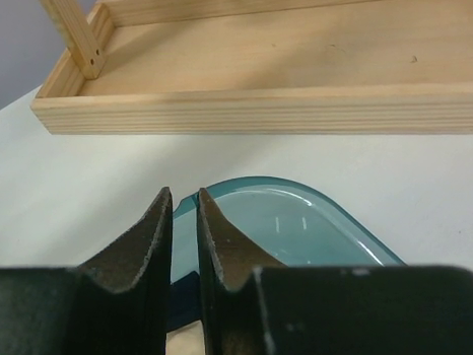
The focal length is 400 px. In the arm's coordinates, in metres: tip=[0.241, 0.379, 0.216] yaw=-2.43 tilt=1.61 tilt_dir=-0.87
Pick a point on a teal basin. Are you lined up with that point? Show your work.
Teal basin: at (313, 223)
Going straight down, the gripper lands at: (256, 352)
Error right in the picture ≈ 0.056 m
Error up in the picture ≈ 0.057 m
Picture right, in the arm's axes = (cos(yaw), sin(yaw)) = (cos(-2.43), sin(-2.43)) = (-0.757, -0.653)
Picture up, in the arm's axes = (-sin(yaw), cos(yaw)) = (0.653, -0.757)
Move = error right · picture right + error up · picture up = 0.056 · (-0.757, -0.653) + 0.057 · (0.653, -0.757) = (-0.005, -0.080) m
New position = tip + move = (0.241, 0.379) + (-0.005, -0.080) = (0.236, 0.299) m
Distance to move = √((-0.005)² + (-0.080)²) = 0.080 m
Lined up (within 0.02 m)? 0.080 ≥ 0.02, so no
